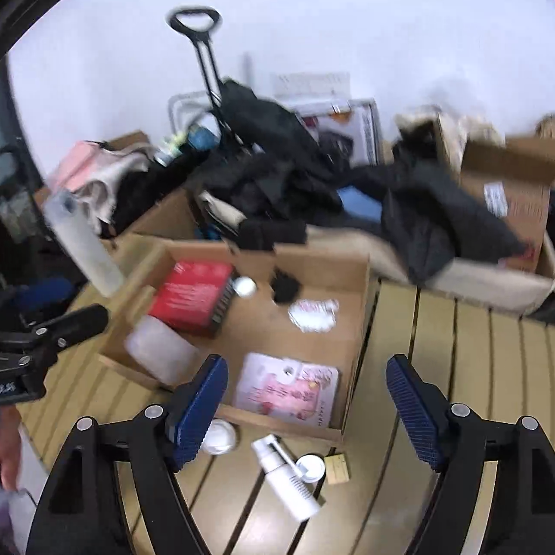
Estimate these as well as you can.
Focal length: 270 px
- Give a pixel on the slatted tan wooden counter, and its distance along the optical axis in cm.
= (505, 361), 26.6cm
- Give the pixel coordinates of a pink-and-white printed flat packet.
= (288, 389)
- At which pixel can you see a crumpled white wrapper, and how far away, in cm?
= (314, 314), 34.0cm
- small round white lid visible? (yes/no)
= Yes
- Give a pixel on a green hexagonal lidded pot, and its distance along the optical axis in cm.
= No green hexagonal lidded pot in this image
